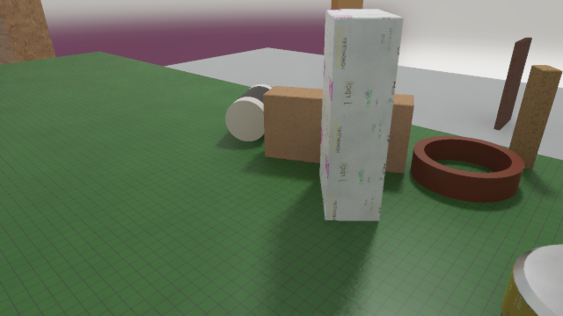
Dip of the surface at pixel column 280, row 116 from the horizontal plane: 90 degrees
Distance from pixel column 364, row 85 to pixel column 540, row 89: 20.5 cm
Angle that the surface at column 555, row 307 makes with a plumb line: 89 degrees
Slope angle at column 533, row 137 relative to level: 90 degrees
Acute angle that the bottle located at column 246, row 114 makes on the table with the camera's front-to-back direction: 13 degrees
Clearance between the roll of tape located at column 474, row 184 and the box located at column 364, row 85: 4.8 cm
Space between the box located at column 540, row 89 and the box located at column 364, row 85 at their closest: 15.8 cm
